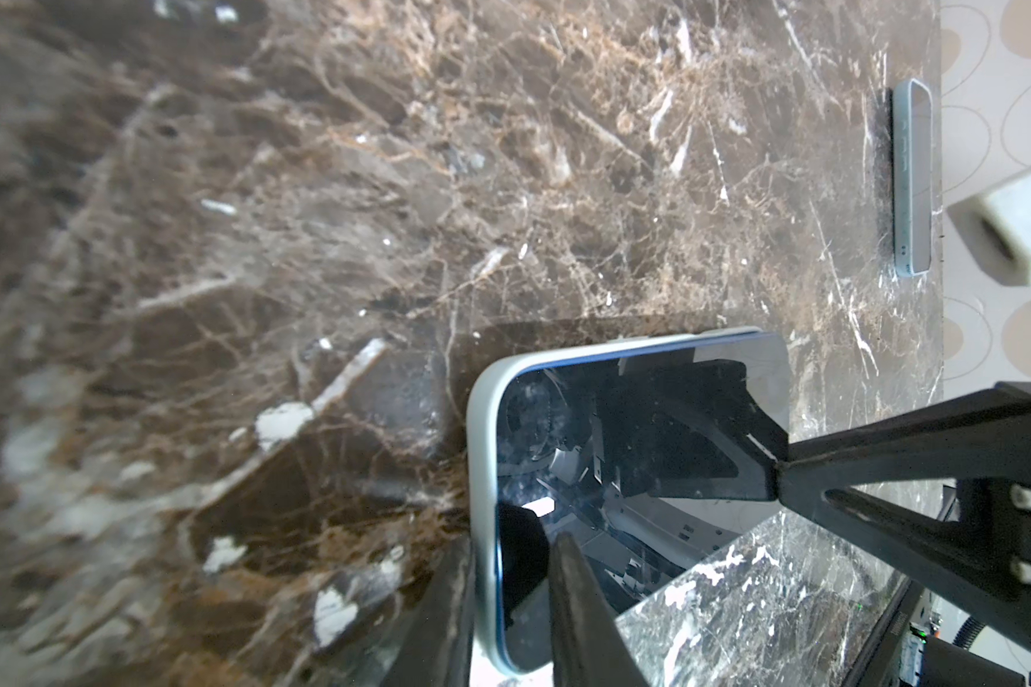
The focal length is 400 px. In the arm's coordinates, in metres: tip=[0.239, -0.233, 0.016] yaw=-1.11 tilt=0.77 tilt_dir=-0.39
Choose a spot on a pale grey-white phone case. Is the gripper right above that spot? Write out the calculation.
Pale grey-white phone case: at (479, 470)
Going straight down, the gripper lands at: (507, 562)
Error right in the image ≈ -0.007 m
Error up in the image ≈ 0.021 m
Image right, in the arm's axes = (cos(yaw), sin(yaw)) = (cos(-1.11), sin(-1.11)) = (0.445, -0.896)
Image up, in the arm's axes = (-sin(yaw), cos(yaw)) = (0.896, 0.445)
Move = error right * image right + error up * image up = -0.007 * (0.445, -0.896) + 0.021 * (0.896, 0.445) = (0.016, 0.016) m
New position = tip + move = (0.239, -0.233) + (0.016, 0.016) = (0.255, -0.217) m
Length of the move = sqrt(0.016^2 + 0.016^2) = 0.023 m
Lined up (within 0.02 m)? 0.023 >= 0.02, so no
